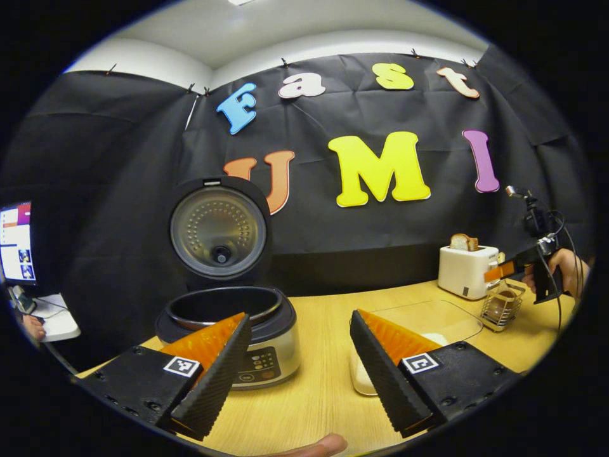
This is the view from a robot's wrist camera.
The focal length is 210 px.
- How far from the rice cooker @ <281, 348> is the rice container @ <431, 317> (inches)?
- 15.1 in.
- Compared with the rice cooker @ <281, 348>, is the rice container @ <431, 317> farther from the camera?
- Yep.
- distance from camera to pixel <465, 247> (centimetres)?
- 44.1 cm.
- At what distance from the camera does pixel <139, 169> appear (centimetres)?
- 63.8 cm.
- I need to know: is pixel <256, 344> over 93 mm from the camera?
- Yep.
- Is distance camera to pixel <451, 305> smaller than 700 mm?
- Yep.
